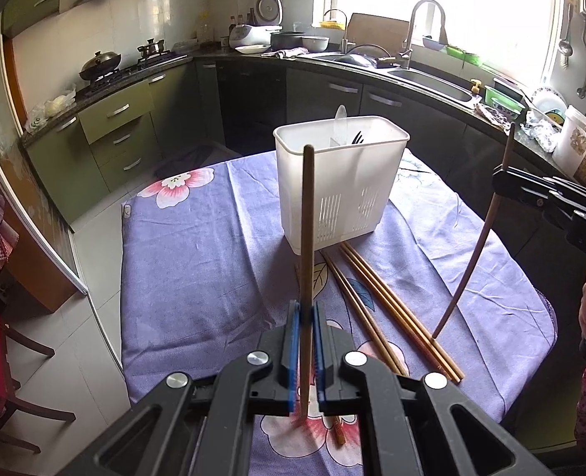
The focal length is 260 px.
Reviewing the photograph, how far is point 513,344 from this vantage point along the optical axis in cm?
23.1

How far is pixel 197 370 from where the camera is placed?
23.7 cm

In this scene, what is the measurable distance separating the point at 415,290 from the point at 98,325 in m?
1.342

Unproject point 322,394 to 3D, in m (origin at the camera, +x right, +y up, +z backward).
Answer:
(0.009, -0.047, -0.067)

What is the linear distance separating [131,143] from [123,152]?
81 mm

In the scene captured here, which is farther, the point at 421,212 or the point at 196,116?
the point at 196,116

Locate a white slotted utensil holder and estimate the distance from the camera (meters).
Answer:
[340,190], 0.269 meters

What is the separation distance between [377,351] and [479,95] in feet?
4.089

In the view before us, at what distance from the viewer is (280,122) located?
124.5 cm

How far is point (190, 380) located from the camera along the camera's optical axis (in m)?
0.065

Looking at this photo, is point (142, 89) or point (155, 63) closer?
point (142, 89)

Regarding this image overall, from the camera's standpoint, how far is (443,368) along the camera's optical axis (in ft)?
0.744

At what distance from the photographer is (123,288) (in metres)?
0.304

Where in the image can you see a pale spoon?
[340, 117]

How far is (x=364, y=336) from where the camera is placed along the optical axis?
0.264 m

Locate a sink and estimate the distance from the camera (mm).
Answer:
[428, 81], 930 mm

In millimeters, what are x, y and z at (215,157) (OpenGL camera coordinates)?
(-586, 604, -1801)

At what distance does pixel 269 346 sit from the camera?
3.51 inches

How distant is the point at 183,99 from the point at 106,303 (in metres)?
1.391

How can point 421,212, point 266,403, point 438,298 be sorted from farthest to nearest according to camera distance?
point 421,212 → point 438,298 → point 266,403
